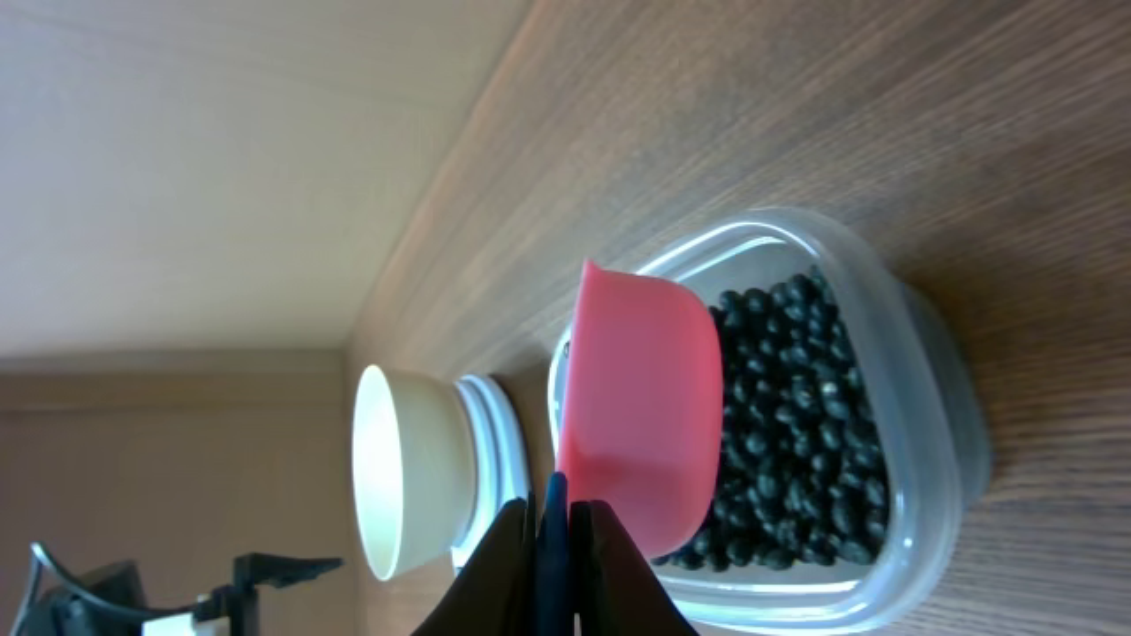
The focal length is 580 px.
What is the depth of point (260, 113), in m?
0.528
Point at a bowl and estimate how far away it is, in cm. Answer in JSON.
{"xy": [810, 599], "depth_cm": 15.0}
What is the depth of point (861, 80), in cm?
21.1
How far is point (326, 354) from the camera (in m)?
1.183
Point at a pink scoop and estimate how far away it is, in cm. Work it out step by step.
Pixel: (642, 416)
Edges: (564, 402), (720, 420)
Span in pixels = sqrt((720 - 564)**2 + (420 - 402)**2) = 157 px
Real span ~ 3.7 cm
Depth = focal length * real span / span in pixels = 580 * 3.7 / 157 = 13.7 cm
